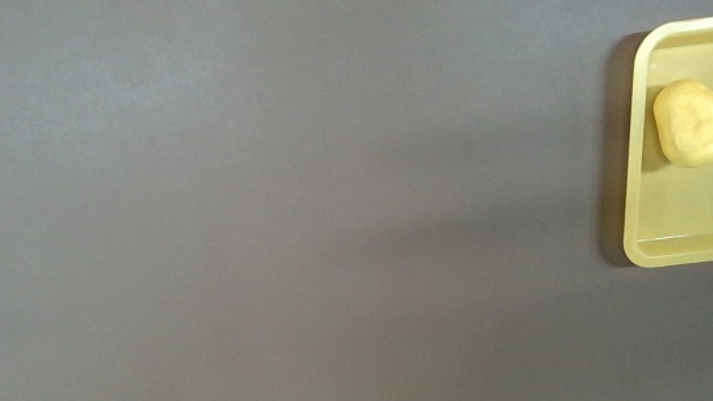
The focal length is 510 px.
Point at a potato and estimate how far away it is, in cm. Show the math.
Location: (688, 122)
Edge pixels: (680, 81), (698, 166)
Apparent size = sqrt((698 - 680)^2 + (166 - 81)^2) = 87 px
Actual size ≈ 9.1 cm
Distance from the camera = focal length * actual size / apparent size = 510 * 9.1 / 87 = 53.3 cm
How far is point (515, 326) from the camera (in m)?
0.618
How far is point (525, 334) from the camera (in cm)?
62.1
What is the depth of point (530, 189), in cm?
57.4
